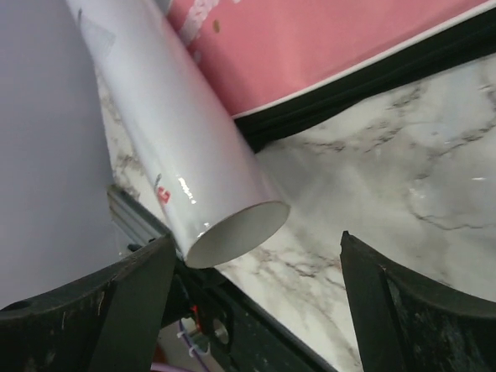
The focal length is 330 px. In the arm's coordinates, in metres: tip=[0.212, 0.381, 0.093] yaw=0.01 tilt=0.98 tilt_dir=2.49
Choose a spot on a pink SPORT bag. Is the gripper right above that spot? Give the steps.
Pink SPORT bag: pixel (286, 61)
Going straight down, the gripper lands at: (358, 204)
Error right in the picture ≈ -0.040 m
Error up in the picture ≈ 0.079 m
Picture right, in the arm's axes = (cos(yaw), sin(yaw)) = (cos(0.01), sin(0.01)) = (1.000, 0.010)
Picture up, in the arm's axes = (-sin(yaw), cos(yaw)) = (-0.010, 1.000)
Move = error right * picture right + error up * picture up = -0.040 * (1.000, 0.010) + 0.079 * (-0.010, 1.000) = (-0.041, 0.079) m
Target = tip + move = (0.212, 0.381) + (-0.041, 0.079) = (0.171, 0.460) m
Length of the move = sqrt((-0.041)^2 + 0.079^2) = 0.089 m
Lined up (within 0.02 m)? 0.089 >= 0.02, so no
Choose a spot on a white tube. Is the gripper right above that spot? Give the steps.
White tube: pixel (222, 206)
Going straight down, the gripper lands at: (358, 204)
Error right in the picture ≈ -0.024 m
Error up in the picture ≈ 0.011 m
Picture right, in the arm's axes = (cos(yaw), sin(yaw)) = (cos(0.01), sin(0.01)) = (1.000, 0.010)
Picture up, in the arm's axes = (-sin(yaw), cos(yaw)) = (-0.010, 1.000)
Move = error right * picture right + error up * picture up = -0.024 * (1.000, 0.010) + 0.011 * (-0.010, 1.000) = (-0.024, 0.011) m
Target = tip + move = (0.212, 0.381) + (-0.024, 0.011) = (0.188, 0.392) m
Length of the move = sqrt((-0.024)^2 + 0.011^2) = 0.026 m
Lined up (within 0.02 m)? 0.026 >= 0.02, so no
